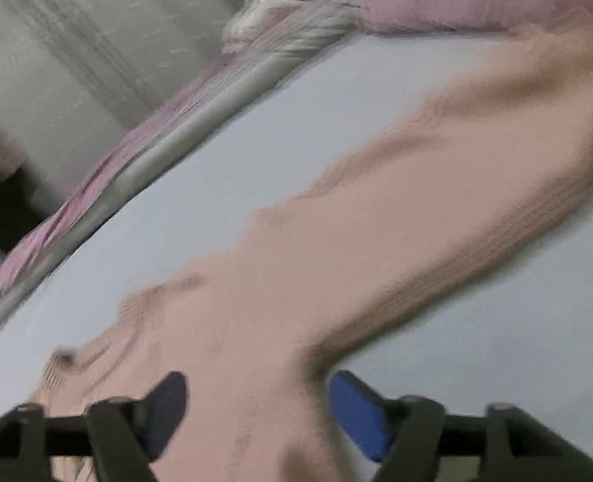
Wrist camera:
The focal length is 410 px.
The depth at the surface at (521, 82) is 24.6 cm.
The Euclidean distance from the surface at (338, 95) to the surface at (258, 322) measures 40.5 cm.
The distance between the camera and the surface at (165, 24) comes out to 196.6 cm.
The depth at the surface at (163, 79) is 210.6 cm.
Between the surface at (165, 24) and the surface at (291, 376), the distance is 228.5 cm.
